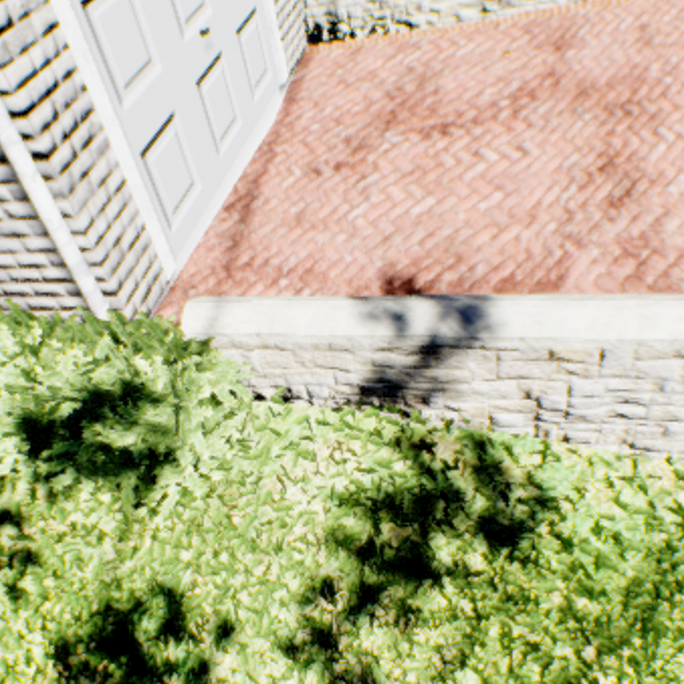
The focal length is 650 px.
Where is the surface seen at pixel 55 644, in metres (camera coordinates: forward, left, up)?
(3.55, 1.71, -1.80)

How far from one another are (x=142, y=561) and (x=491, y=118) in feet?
16.2

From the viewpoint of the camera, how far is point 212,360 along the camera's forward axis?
406cm

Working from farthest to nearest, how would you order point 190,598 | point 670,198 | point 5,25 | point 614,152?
point 614,152 → point 670,198 → point 190,598 → point 5,25

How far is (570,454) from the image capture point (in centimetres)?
409

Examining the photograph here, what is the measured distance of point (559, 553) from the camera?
369 cm

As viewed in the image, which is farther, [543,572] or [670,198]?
[670,198]

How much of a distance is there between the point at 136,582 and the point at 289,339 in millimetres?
1758

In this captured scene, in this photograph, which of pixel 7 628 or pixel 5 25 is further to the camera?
pixel 7 628

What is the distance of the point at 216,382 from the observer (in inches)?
155

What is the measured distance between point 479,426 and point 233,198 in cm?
317

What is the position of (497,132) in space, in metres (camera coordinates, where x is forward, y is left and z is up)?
(6.14, -1.36, 1.83)

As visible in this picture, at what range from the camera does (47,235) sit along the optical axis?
3.87 m

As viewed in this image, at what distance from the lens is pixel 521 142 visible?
19.6 feet

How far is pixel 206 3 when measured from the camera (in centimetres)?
547

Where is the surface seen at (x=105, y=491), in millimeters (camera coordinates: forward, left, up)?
(3797, 1459, -926)

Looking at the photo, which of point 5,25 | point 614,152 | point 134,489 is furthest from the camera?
point 614,152

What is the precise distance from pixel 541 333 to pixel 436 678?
1897mm

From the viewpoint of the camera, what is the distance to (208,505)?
3.92 m

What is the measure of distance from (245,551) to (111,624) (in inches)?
35.4

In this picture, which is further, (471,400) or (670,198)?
(670,198)

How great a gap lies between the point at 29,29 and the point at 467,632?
391 cm

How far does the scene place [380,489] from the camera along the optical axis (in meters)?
3.87
